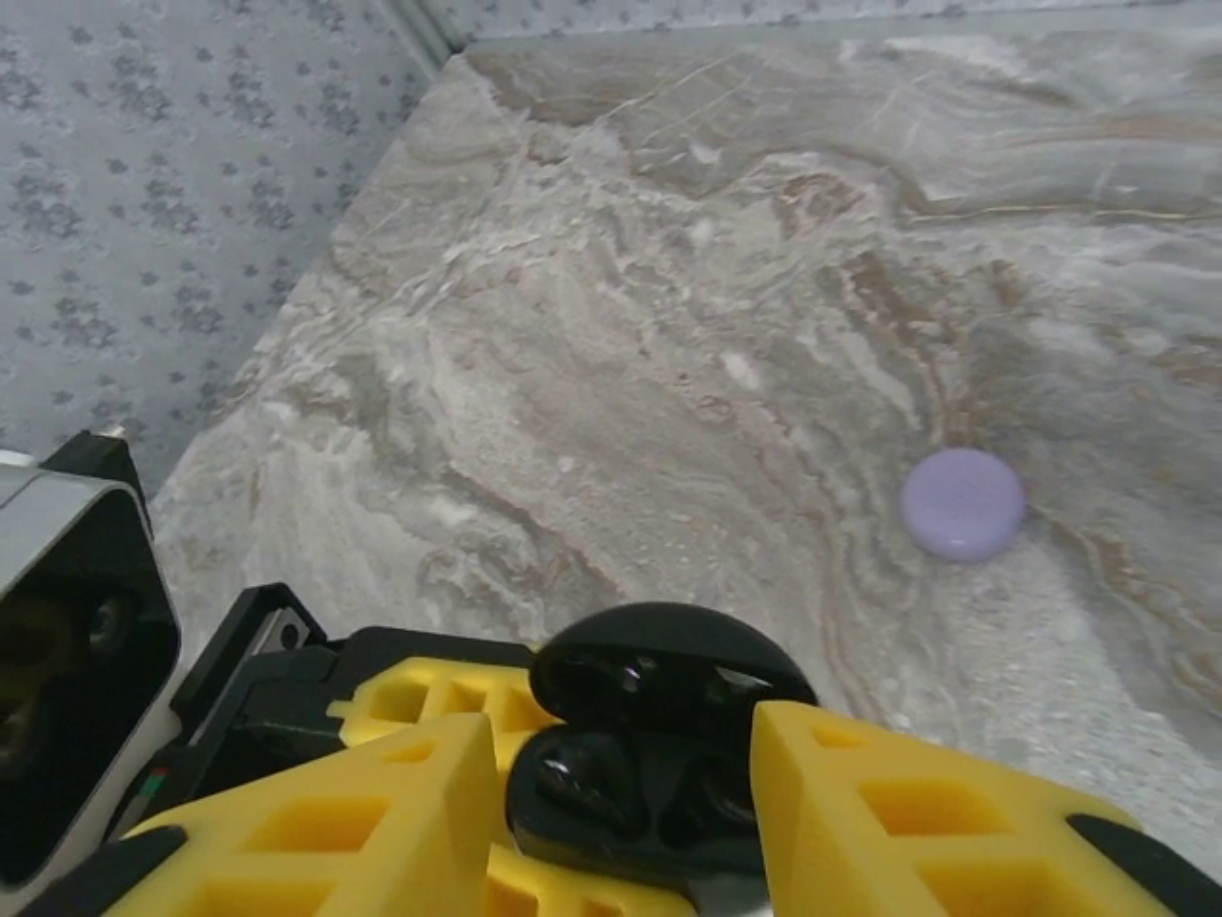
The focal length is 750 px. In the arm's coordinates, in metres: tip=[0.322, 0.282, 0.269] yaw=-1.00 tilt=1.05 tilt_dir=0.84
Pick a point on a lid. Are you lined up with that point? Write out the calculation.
Lid: pixel (655, 667)
Spot straight below the gripper: (703, 774)
Offset right in the image ≈ -0.006 m
Offset up in the image ≈ 0.015 m
Image right, in the arm's axes = (cos(yaw), sin(yaw)) = (cos(-1.00), sin(-1.00)) = (0.540, -0.841)
Image up, in the arm's axes = (-sin(yaw), cos(yaw)) = (0.841, 0.540)
Move = offset right × image right + offset up × image up = -0.006 × (0.540, -0.841) + 0.015 × (0.841, 0.540) = (0.009, 0.013) m
New position = tip + move = (0.322, 0.282) + (0.009, 0.013) = (0.331, 0.295) m
Distance to move = √(0.009² + 0.013²) = 0.016 m
Lined up (within 0.02 m)? 0.016 < 0.02, so yes
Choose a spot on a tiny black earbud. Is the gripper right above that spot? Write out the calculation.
Tiny black earbud: pixel (587, 768)
Spot straight below the gripper: (703, 774)
Offset right in the image ≈ -0.017 m
Offset up in the image ≈ 0.001 m
Image right, in the arm's axes = (cos(yaw), sin(yaw)) = (cos(-1.00), sin(-1.00)) = (0.540, -0.841)
Image up, in the arm's axes = (-sin(yaw), cos(yaw)) = (0.841, 0.540)
Move = offset right × image right + offset up × image up = -0.017 × (0.540, -0.841) + 0.001 × (0.841, 0.540) = (-0.008, 0.015) m
New position = tip + move = (0.322, 0.282) + (-0.008, 0.015) = (0.314, 0.297) m
Distance to move = √((-0.008)² + 0.015²) = 0.017 m
Lined up (within 0.02 m)? 0.017 < 0.02, so yes
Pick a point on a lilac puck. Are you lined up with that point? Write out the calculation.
Lilac puck: pixel (961, 501)
Spot straight below the gripper: (703, 774)
Offset right in the image ≈ 0.054 m
Offset up in the image ≈ 0.128 m
Image right, in the arm's axes = (cos(yaw), sin(yaw)) = (cos(-1.00), sin(-1.00)) = (0.540, -0.841)
Image up, in the arm's axes = (-sin(yaw), cos(yaw)) = (0.841, 0.540)
Move = offset right × image right + offset up × image up = 0.054 × (0.540, -0.841) + 0.128 × (0.841, 0.540) = (0.137, 0.024) m
New position = tip + move = (0.322, 0.282) + (0.137, 0.024) = (0.459, 0.306) m
Distance to move = √(0.137² + 0.024²) = 0.139 m
Lined up (within 0.02 m)? 0.139 ≥ 0.02, so no
